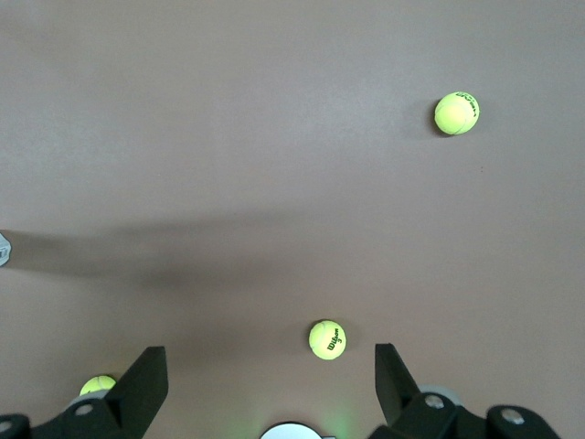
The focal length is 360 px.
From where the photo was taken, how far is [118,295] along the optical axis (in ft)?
2.255

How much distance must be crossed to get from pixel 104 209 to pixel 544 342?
0.883 m

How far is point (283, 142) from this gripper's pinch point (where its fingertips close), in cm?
50.5

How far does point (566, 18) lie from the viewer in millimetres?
581

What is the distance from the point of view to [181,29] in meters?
0.598

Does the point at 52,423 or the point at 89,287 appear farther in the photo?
the point at 89,287

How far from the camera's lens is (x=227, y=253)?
66.7cm

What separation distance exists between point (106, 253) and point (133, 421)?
629mm

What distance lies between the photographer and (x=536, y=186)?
63.1cm

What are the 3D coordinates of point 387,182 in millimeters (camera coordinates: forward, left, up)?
(637, -167, 69)

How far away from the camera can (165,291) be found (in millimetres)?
684

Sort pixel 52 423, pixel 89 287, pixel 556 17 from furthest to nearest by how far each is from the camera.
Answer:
1. pixel 89 287
2. pixel 556 17
3. pixel 52 423

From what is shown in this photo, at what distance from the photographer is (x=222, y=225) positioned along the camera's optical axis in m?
0.658

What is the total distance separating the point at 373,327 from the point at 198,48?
1.977 ft

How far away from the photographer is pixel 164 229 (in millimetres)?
661

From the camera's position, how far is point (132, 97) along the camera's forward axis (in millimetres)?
619

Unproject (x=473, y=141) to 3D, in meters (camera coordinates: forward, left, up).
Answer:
(0.620, -0.316, 0.140)

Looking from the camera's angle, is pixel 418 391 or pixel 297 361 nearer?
pixel 418 391

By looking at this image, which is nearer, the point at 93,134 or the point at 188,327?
the point at 93,134

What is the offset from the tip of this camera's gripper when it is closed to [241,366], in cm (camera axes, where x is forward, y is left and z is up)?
(54.5, 9.5, -23.3)

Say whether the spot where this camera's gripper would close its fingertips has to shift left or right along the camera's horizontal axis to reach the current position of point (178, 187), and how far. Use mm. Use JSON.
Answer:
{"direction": "left", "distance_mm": 201}

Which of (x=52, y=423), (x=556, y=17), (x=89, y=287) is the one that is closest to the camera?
(x=52, y=423)

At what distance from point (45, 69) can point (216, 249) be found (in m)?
0.433

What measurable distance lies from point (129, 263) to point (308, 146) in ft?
1.331

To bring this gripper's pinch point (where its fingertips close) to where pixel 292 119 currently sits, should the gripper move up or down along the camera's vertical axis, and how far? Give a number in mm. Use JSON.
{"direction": "up", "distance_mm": 238}

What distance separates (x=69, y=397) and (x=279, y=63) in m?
0.786

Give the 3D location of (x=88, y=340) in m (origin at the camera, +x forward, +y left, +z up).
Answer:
(0.706, 0.416, -0.241)
